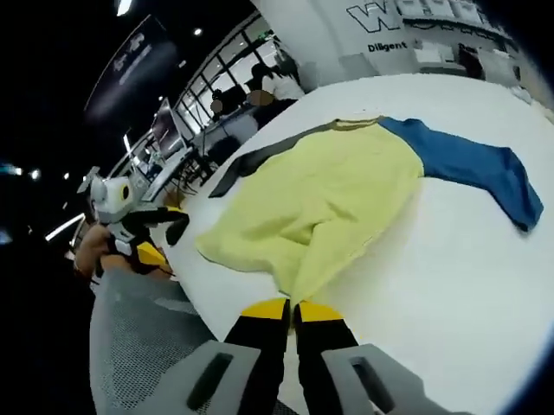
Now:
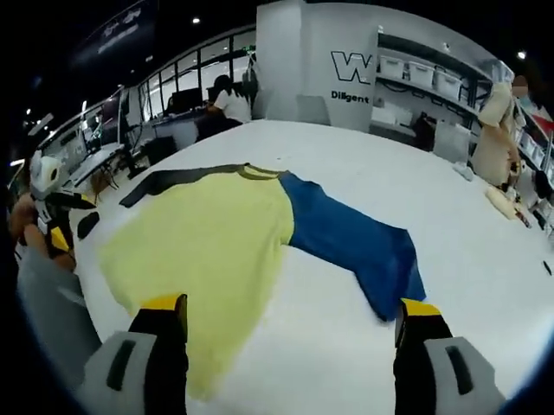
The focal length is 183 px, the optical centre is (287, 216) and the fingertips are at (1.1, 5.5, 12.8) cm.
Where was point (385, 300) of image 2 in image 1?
[518, 211]
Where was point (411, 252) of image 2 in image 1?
[520, 167]
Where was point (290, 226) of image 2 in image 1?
[416, 160]
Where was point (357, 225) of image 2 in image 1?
[468, 149]
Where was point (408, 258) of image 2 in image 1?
[520, 172]
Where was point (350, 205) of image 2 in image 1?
[453, 133]
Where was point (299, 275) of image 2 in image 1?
[447, 201]
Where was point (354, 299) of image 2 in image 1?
[495, 213]
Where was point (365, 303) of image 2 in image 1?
[504, 214]
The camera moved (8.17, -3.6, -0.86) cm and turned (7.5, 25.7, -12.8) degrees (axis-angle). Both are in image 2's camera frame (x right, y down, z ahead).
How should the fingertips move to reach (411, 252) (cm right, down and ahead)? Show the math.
Match in image 1: (520, 167)
Lens distortion: too large to triangulate
Estimated depth ~ 22.0 cm
Right of the camera ~ 18.2 cm
Down from the camera ~ 5.3 cm
Offset = (right, down, depth) - fingertips = (18.2, 5.3, 22.0) - (1.1, 5.5, 12.8) = (17.1, -0.2, 9.2) cm
Between the fingers? no
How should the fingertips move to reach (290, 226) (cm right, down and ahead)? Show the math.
Match in image 1: (416, 160)
Lens distortion: too large to triangulate
Estimated depth ~ 28.2 cm
Right of the camera = (x - centre x) * depth / focal length = (290 - 287) * 28.2 / 183 = 0.5 cm
Down from the camera = (y - centre y) * depth / focal length = (226 - 216) * 28.2 / 183 = 1.5 cm
Offset = (right, down, depth) - fingertips = (0.5, 1.5, 28.2) - (1.1, 5.5, 12.8) = (-0.6, -4.0, 15.4) cm
Between the fingers? no
